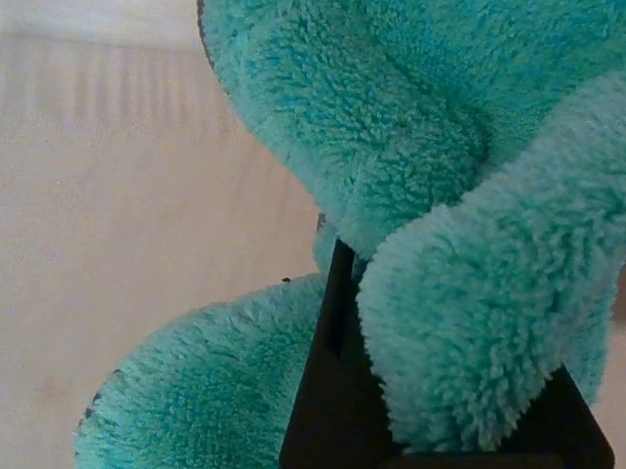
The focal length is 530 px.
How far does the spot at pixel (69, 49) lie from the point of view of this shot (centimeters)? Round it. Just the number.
32
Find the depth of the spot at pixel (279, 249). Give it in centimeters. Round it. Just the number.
26
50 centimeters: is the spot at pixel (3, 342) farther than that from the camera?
Nope
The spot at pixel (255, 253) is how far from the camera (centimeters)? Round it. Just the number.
26
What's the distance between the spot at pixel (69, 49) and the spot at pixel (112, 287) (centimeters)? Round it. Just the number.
16
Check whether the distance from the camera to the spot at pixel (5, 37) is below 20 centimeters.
Nope
